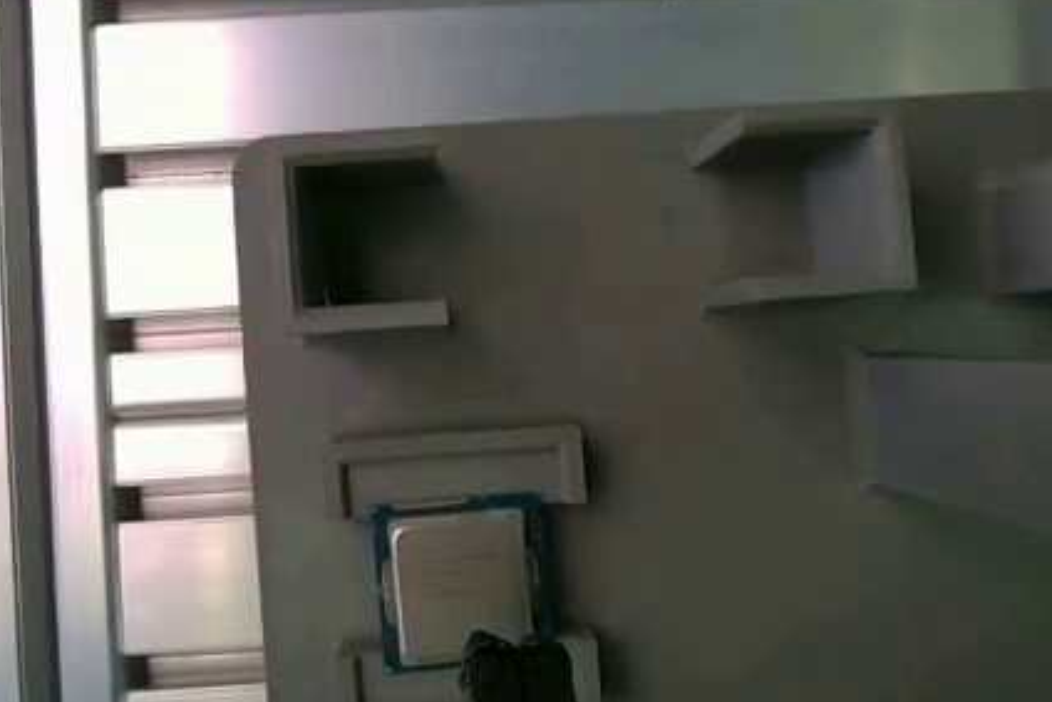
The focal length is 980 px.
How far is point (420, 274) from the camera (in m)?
0.23
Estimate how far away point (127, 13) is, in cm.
24.0
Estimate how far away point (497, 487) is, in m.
0.22
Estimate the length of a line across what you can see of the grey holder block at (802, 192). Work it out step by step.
Actual span ≈ 3.8 cm
Endpoints: (794, 109), (813, 297)
Span in the image = √((813 - 794)² + (297 - 109)²) = 189 px
